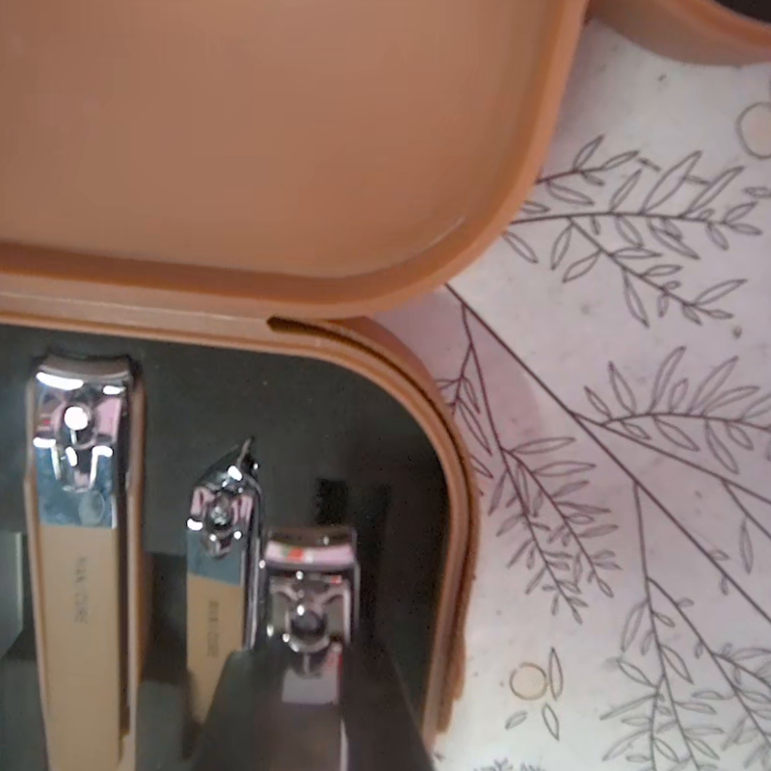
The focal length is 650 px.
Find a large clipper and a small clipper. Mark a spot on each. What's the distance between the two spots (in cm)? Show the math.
Large clipper: pixel (85, 558), depth ~ 10.9 cm
Small clipper: pixel (307, 595), depth ~ 9.6 cm
Gap in the image plane ~ 3.7 cm
Depth gap = 10.9 - 9.6 = 1.3 cm
Distance = sqrt(gap in the image plane**2 + depth gap**2) = sqrt(3.7**2 + 1.3**2) = 3.9 cm
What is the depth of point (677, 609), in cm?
12.0
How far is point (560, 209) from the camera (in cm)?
10.5
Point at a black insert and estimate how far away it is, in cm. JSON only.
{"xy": [340, 417], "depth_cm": 10.5}
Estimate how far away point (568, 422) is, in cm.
11.3
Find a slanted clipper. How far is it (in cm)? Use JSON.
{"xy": [222, 545], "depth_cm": 10.8}
